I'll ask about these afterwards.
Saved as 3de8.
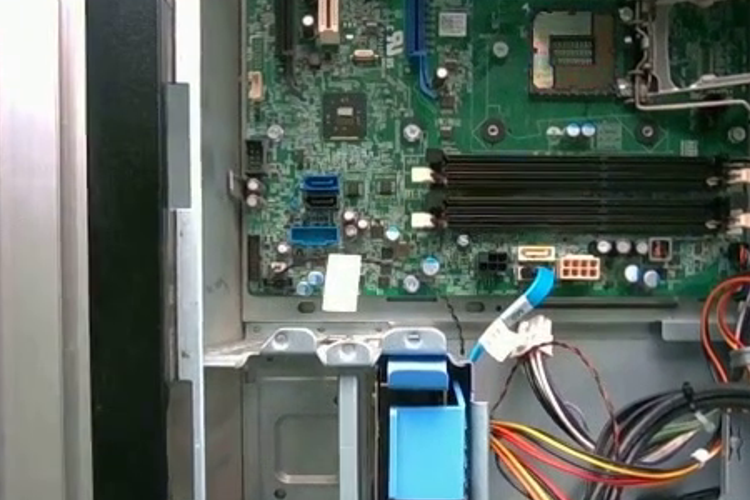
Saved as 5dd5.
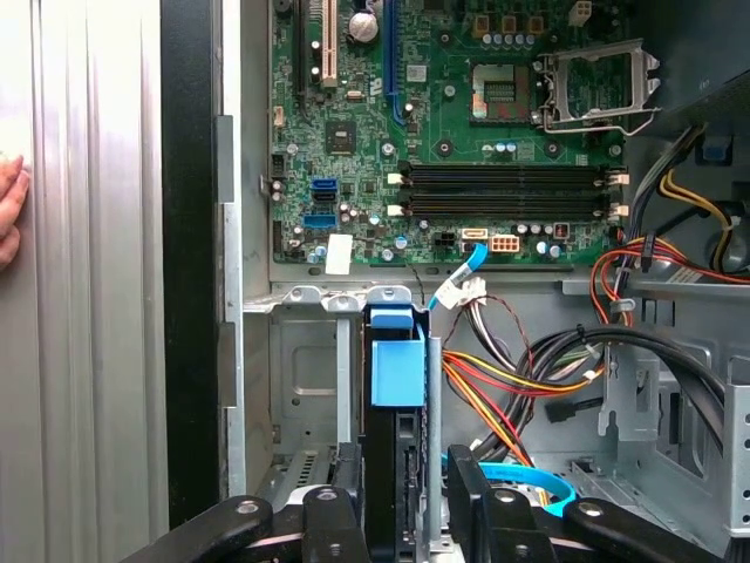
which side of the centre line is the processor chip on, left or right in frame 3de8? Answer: Right
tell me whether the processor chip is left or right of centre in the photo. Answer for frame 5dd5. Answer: Right
